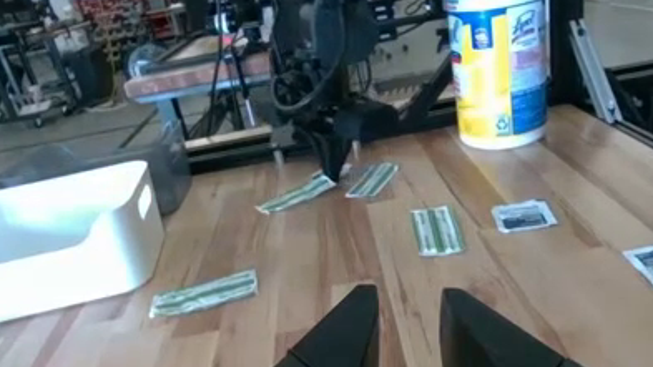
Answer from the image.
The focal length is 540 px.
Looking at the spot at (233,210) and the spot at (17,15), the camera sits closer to the spot at (233,210).
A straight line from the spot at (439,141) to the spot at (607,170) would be 22.1 cm long.
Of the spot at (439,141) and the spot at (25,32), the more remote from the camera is the spot at (25,32).
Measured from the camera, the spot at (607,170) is 52.7 cm away.
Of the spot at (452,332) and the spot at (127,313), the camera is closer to the spot at (452,332).
